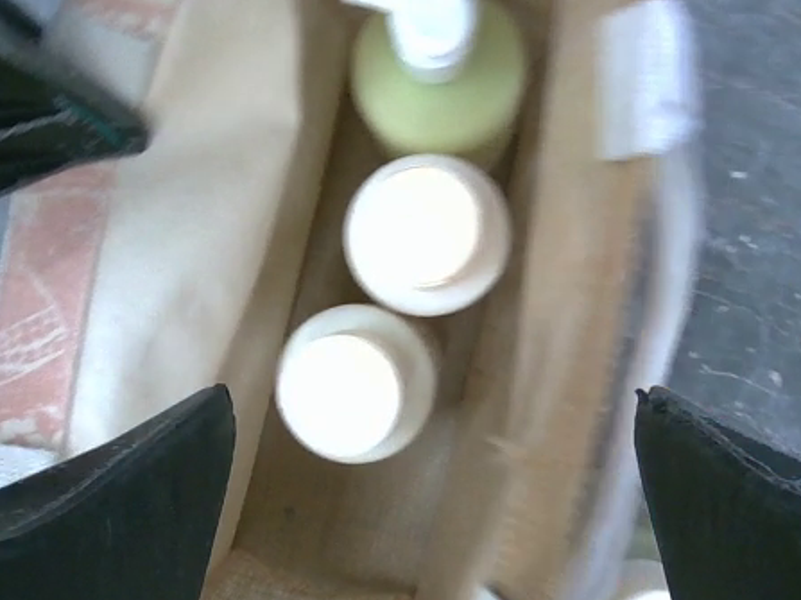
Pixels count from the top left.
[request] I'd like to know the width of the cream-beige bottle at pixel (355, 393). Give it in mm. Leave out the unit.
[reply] 69
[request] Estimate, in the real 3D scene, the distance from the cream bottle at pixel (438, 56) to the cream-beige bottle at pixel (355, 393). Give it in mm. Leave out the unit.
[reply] 129
